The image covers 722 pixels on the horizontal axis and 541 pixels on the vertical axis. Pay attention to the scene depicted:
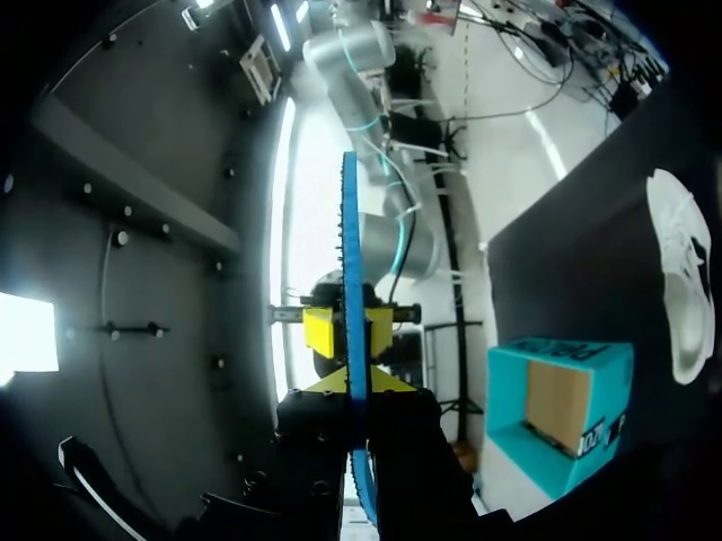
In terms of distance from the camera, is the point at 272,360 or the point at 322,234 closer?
the point at 272,360

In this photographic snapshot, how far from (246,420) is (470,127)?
184.20 inches

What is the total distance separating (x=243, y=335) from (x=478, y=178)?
345.5 centimetres

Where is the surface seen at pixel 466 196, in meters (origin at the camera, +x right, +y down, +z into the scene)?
(1.279, -0.973, 2.585)

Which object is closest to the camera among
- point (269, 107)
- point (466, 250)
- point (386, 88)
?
point (466, 250)

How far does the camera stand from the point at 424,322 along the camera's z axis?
3.000 meters

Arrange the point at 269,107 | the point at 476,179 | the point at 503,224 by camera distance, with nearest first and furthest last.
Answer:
the point at 503,224 < the point at 476,179 < the point at 269,107

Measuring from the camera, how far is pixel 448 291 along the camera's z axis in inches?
121.31

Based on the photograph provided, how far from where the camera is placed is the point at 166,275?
183.3 centimetres

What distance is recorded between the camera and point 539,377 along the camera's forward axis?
0.494 m

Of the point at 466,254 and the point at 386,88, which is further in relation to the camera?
the point at 386,88

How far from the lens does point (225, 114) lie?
264.7cm

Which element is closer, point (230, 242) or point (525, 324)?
point (525, 324)

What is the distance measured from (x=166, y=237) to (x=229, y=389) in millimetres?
2114

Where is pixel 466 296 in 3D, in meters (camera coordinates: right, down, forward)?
(1.390, 0.269, 2.932)

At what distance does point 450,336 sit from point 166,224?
11.663ft

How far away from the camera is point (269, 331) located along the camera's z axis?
2.744 meters

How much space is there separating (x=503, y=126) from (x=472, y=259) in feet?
5.333

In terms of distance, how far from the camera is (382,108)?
10.867 ft

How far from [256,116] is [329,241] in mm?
2997

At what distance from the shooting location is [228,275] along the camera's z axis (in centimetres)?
297.5

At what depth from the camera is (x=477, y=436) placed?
226.1cm

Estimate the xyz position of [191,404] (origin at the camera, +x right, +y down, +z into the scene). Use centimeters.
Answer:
(-188.2, 141.2, 185.4)
